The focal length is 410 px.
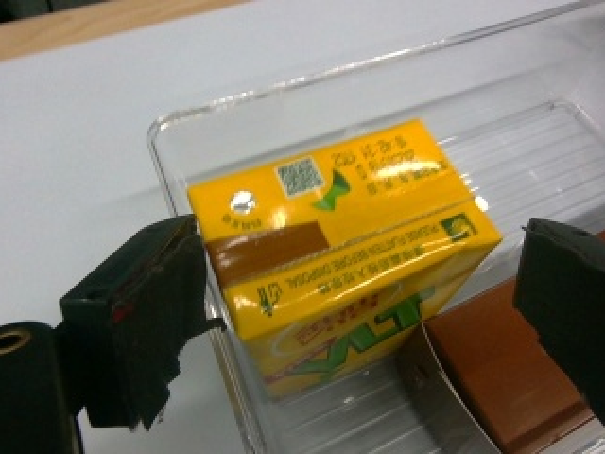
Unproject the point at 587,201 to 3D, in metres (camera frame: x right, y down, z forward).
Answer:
(0.166, -0.015, 0.230)

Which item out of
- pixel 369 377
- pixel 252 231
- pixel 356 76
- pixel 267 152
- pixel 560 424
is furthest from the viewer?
pixel 356 76

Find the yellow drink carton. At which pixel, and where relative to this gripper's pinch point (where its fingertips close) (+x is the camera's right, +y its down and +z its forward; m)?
(346, 252), offset (-0.005, 0.003, -0.021)

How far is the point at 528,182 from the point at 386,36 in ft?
0.497

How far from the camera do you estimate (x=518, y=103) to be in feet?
0.884

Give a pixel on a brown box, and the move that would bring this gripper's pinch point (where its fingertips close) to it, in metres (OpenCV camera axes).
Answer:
(528, 369), offset (0.057, 0.043, 0.015)

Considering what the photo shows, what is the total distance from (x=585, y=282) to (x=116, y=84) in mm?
292

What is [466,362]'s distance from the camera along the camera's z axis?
12.9cm

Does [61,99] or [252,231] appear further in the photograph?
[61,99]

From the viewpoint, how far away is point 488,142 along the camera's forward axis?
0.829 feet

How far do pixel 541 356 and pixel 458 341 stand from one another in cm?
2.7

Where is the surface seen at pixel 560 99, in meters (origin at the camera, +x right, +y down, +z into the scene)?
(0.177, -0.087, 0.271)

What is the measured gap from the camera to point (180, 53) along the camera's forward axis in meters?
0.295

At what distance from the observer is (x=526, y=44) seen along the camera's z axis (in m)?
0.300

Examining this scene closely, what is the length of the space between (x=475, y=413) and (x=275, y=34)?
0.280 m

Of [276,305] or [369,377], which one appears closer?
[276,305]

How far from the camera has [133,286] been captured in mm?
68

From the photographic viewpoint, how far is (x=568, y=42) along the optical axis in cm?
30.1

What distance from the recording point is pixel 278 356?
0.103m
